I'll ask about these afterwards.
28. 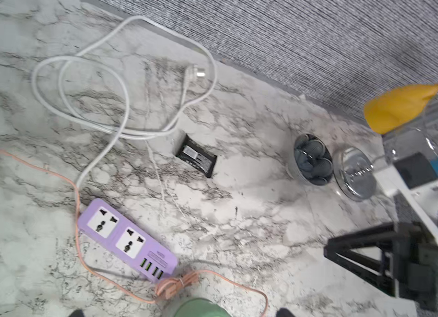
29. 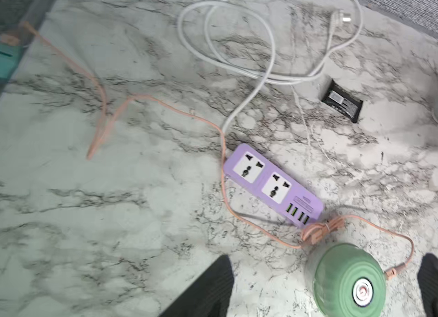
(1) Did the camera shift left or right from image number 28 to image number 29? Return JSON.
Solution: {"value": "left"}
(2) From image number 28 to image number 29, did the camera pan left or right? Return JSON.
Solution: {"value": "left"}
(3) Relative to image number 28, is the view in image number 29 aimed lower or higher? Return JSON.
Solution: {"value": "lower"}
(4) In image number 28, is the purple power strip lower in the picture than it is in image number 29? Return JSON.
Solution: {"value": "yes"}
